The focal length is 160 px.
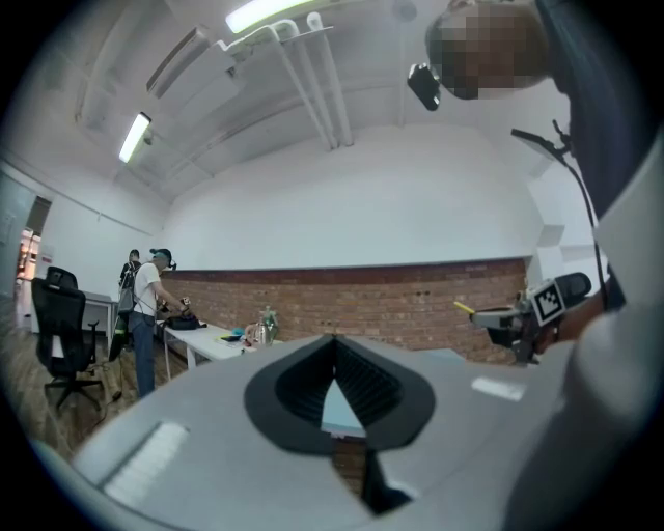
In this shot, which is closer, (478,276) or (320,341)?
(320,341)

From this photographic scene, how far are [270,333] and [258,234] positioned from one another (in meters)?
0.91

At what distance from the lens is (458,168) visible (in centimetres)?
106.7

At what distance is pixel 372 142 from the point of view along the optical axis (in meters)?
1.36

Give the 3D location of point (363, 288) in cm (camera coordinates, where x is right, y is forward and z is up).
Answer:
(24.6, 119.8, -21.2)

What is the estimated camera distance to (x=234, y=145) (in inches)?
62.88

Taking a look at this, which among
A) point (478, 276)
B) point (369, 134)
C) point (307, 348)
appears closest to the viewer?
point (307, 348)

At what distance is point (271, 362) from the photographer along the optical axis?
69mm

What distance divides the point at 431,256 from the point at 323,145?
157.9 centimetres

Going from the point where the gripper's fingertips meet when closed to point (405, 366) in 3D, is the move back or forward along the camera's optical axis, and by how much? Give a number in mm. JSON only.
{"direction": "back", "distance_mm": 44}

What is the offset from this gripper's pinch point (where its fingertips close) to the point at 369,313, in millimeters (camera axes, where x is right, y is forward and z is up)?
(279, 1030, -342)

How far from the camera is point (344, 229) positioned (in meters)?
1.21

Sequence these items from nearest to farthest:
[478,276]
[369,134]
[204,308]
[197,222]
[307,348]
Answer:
[307,348] → [478,276] → [369,134] → [204,308] → [197,222]

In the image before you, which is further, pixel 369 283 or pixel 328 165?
pixel 328 165

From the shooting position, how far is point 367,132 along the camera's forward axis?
141.9 cm

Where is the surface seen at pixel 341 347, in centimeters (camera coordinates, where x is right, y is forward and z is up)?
(0.7, 9.7, -5.8)

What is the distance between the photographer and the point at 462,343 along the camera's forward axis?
899mm

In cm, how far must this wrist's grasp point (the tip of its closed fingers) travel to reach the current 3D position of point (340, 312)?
114.4

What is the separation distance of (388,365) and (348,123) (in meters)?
1.75

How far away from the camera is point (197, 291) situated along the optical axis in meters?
1.69

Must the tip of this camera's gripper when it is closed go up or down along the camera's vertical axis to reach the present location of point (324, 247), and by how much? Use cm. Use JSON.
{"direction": "up", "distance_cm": 16.5}

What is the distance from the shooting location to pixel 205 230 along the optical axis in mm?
1715

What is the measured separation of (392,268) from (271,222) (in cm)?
115.8

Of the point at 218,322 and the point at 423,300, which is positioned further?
the point at 218,322

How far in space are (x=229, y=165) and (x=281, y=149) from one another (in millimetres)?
917

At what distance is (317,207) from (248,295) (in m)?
1.08

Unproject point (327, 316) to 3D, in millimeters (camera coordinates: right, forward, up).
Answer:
(-37, 1216, -443)
